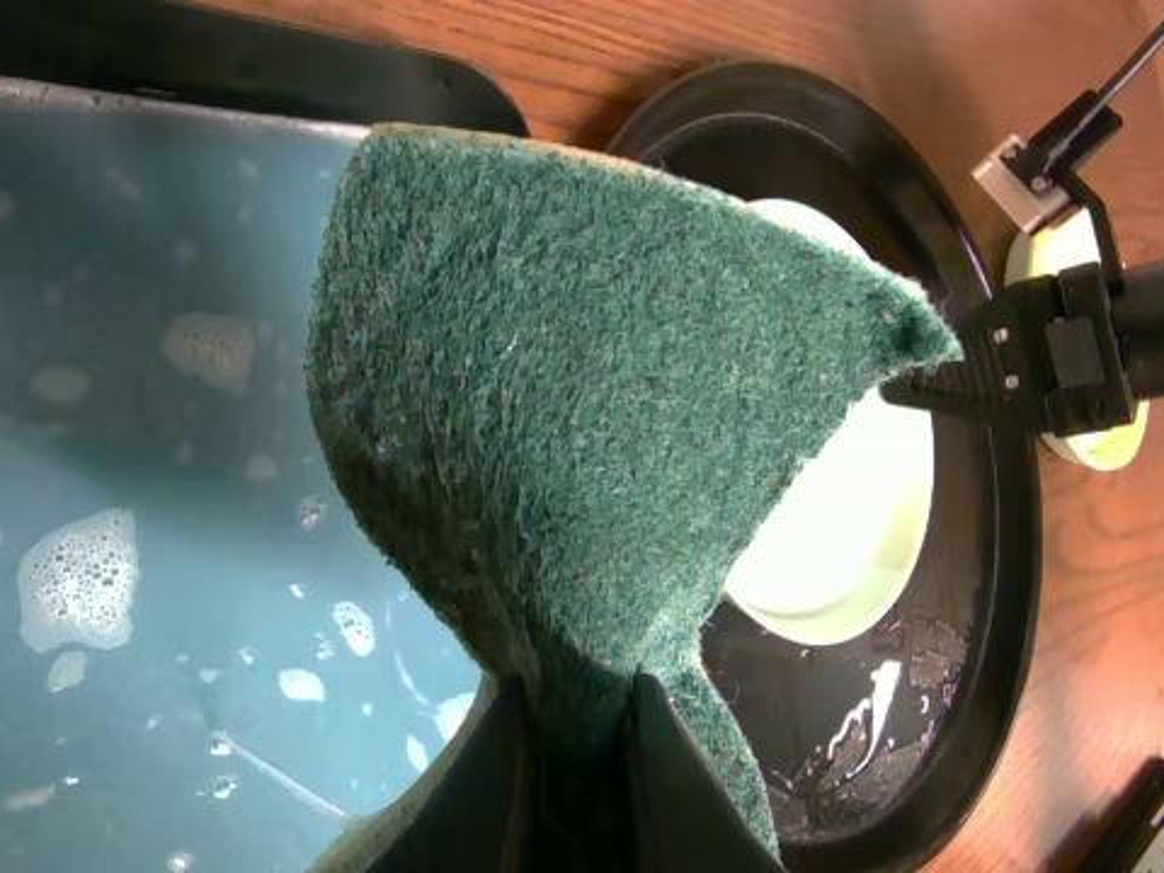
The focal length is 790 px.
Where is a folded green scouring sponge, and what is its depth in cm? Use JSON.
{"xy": [573, 415], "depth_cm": 8.4}
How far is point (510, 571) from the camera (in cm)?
8.5
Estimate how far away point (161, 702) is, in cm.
18.9
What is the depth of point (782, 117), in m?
0.37
